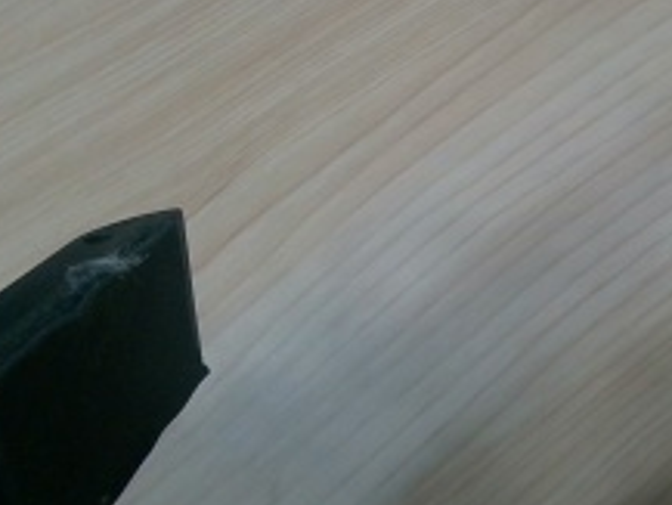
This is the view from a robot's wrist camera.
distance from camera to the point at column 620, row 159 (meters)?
It's roughly 0.140 m from the lens.
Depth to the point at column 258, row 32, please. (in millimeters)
The camera is 194 mm from the point at column 258, row 32.
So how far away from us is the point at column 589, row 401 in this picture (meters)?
The point at column 589, row 401 sits about 0.124 m away.
